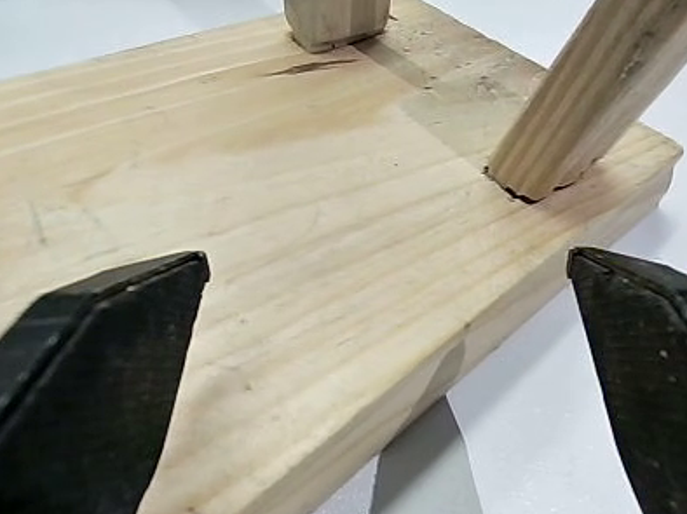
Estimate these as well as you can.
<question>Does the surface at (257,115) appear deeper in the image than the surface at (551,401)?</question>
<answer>yes</answer>
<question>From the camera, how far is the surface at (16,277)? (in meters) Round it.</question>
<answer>0.12 metres</answer>
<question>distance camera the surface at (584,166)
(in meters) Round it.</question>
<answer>0.15 metres</answer>
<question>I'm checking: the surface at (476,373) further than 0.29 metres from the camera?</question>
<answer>no</answer>
